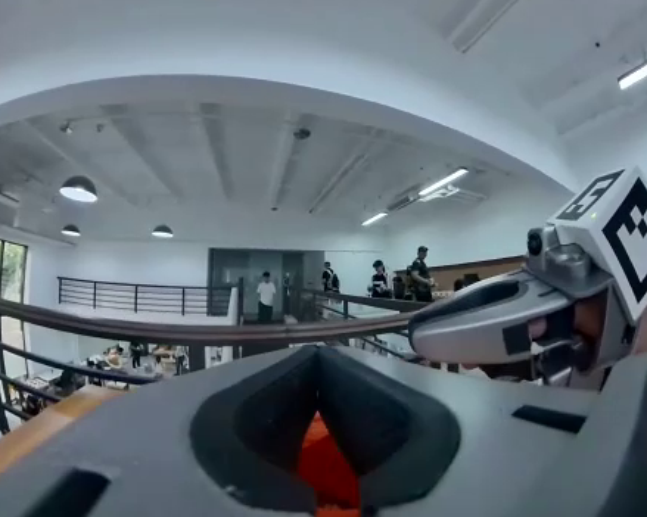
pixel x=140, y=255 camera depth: 504.2 centimeters
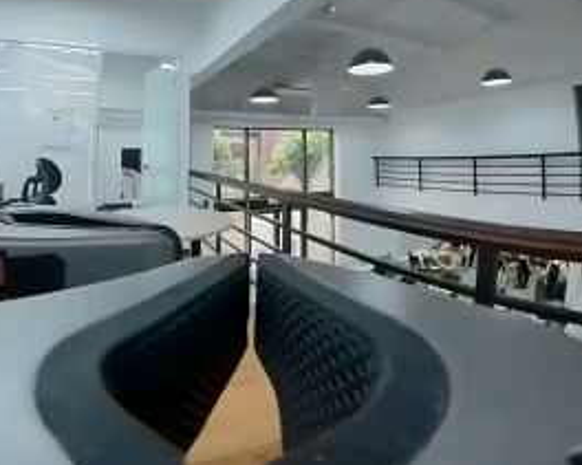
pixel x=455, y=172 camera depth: 725.9 centimeters
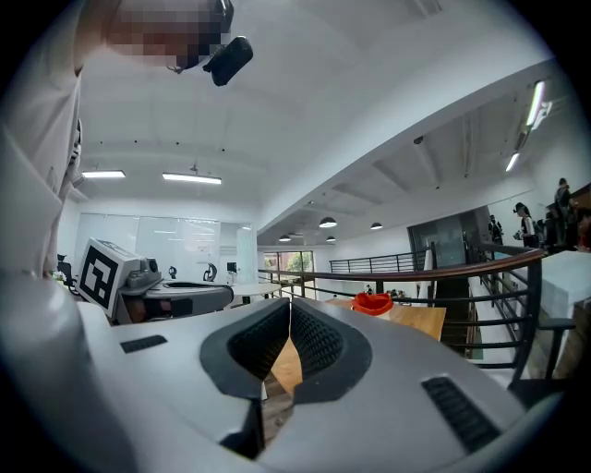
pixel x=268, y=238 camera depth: 744.5 centimeters
